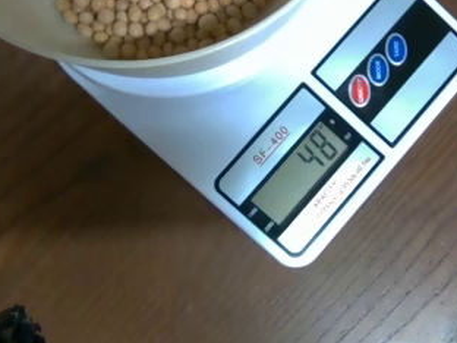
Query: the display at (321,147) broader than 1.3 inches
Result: no
